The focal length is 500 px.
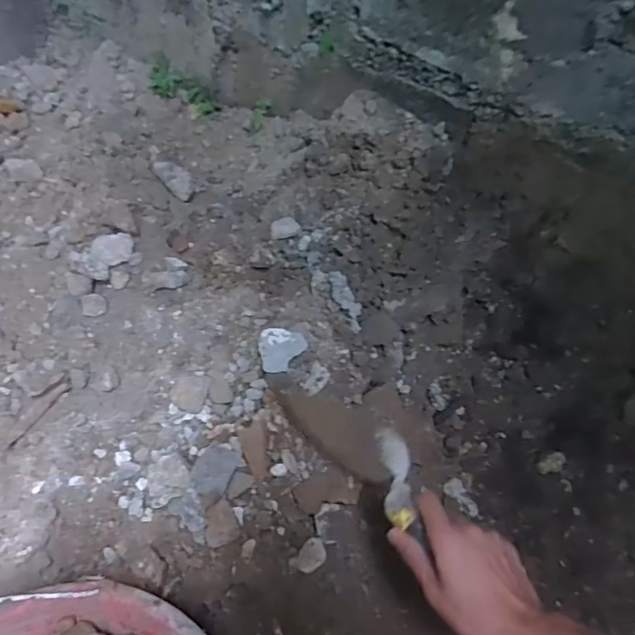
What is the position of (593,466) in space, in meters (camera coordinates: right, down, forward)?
(0.352, 0.193, 0.666)

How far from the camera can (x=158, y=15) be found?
774 millimetres

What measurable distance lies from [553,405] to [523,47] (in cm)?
44.3

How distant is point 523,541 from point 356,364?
11.56 inches

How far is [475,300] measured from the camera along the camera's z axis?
2.581 ft

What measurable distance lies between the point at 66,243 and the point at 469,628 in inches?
24.80

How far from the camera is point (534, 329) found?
0.760 m

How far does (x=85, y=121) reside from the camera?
77.6 cm

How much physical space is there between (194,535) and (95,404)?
7.90 inches

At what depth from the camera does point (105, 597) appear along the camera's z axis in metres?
0.420

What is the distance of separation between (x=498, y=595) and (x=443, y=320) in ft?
1.161

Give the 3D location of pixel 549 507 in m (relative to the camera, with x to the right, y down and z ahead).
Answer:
(0.288, 0.239, 0.639)

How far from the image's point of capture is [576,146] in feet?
2.003

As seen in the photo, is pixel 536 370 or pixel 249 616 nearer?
pixel 249 616

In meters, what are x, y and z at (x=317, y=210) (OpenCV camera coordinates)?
(-0.003, -0.152, 0.736)

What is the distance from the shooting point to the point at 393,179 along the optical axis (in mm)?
690

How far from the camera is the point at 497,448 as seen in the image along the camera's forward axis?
0.679 m

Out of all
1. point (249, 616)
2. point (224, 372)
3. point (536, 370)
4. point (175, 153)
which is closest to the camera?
point (249, 616)

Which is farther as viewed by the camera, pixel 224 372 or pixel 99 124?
pixel 99 124

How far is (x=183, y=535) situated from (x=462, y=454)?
1.206 feet

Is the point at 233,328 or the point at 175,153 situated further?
the point at 175,153

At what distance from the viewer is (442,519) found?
16.86 inches

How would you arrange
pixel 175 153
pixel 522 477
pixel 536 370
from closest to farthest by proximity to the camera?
pixel 522 477, pixel 536 370, pixel 175 153
